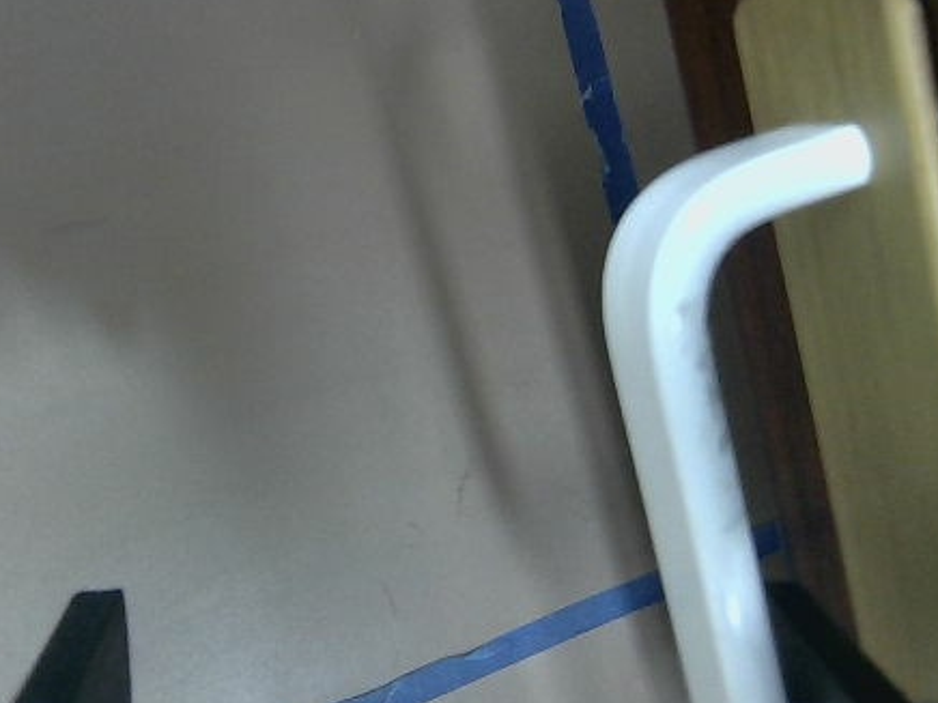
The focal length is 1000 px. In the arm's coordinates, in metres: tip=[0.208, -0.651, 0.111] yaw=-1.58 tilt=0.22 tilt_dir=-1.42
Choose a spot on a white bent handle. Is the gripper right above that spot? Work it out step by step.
White bent handle: at (672, 239)
Where the gripper would land: (306, 429)
Error right in the picture ≈ 0.035 m
Error up in the picture ≈ 0.059 m
Picture right, in the arm's axes = (cos(yaw), sin(yaw)) = (cos(-1.58), sin(-1.58)) = (-0.009, -1.000)
Picture up, in the arm's axes = (-sin(yaw), cos(yaw)) = (1.000, -0.009)
Move = error right · picture right + error up · picture up = 0.035 · (-0.009, -1.000) + 0.059 · (1.000, -0.009) = (0.059, -0.036) m
Goal = tip + move = (0.208, -0.651) + (0.059, -0.036) = (0.267, -0.687) m
Length of the move = √(0.059² + (-0.036)²) = 0.069 m
Lined up (within 0.02 m)? 0.069 ≥ 0.02, so no
